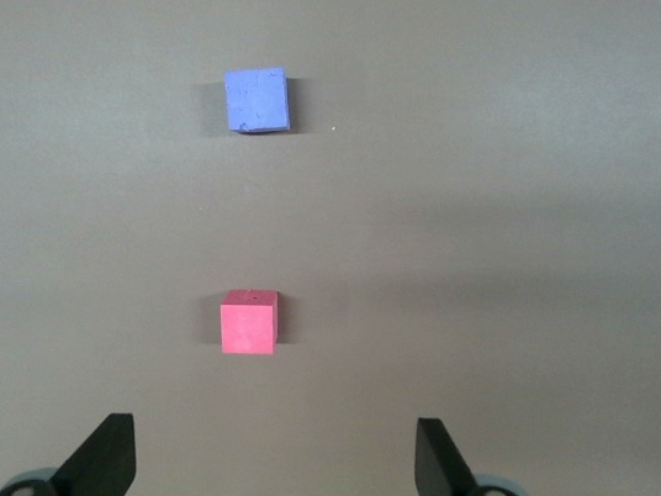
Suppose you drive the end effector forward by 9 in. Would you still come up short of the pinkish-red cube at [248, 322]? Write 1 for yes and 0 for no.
1
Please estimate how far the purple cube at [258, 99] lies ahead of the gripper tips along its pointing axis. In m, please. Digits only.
0.345
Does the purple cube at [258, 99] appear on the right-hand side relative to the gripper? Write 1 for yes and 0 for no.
0
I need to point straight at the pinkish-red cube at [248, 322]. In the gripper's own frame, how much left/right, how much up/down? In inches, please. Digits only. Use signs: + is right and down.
(-2.2, 1.5)
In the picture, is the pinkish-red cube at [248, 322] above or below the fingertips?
above
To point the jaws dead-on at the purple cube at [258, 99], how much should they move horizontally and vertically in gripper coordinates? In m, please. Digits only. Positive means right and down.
(-0.039, -0.202)
